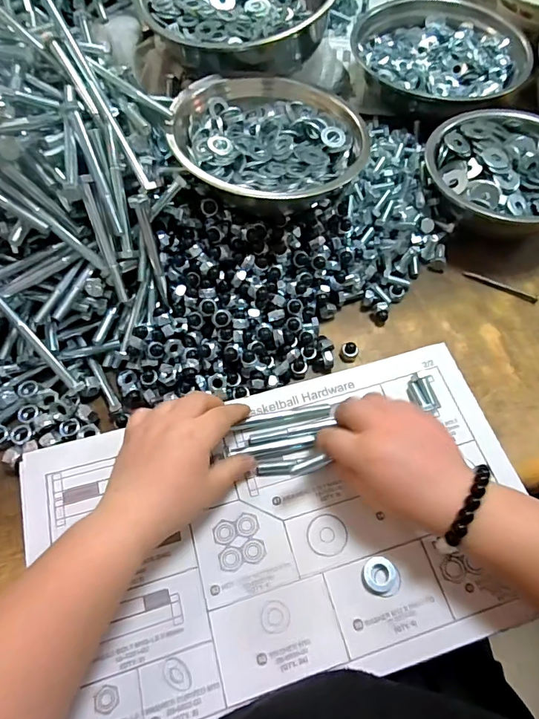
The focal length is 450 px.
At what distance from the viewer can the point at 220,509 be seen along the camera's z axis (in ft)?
1.16

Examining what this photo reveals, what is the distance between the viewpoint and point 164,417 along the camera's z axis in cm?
33.4

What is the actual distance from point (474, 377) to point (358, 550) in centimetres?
20.0

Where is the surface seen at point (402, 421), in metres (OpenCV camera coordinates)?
(0.091, 0.042, 0.303)

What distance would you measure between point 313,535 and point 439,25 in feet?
2.27

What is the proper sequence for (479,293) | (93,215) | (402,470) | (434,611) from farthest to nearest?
(479,293), (93,215), (434,611), (402,470)

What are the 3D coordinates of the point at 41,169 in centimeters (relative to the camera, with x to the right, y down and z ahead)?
(-18.7, -15.6, 37.3)

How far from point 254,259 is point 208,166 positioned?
0.09 metres

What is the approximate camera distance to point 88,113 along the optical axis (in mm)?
385

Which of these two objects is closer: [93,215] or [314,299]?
[93,215]

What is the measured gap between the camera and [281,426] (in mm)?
385

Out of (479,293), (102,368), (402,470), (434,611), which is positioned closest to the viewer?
(402,470)

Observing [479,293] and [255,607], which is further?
[479,293]

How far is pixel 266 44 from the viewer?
1.563 feet

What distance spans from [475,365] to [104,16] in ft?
1.97

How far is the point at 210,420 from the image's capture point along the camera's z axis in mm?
325

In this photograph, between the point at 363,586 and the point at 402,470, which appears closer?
the point at 402,470

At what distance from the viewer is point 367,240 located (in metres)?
0.47

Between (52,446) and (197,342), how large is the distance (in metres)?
0.15

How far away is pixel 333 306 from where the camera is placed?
17.46 inches

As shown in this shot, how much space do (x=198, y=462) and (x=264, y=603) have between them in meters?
0.12

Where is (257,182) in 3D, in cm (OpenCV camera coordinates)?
(-1.0, -16.2, 40.9)

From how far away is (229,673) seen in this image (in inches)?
11.98
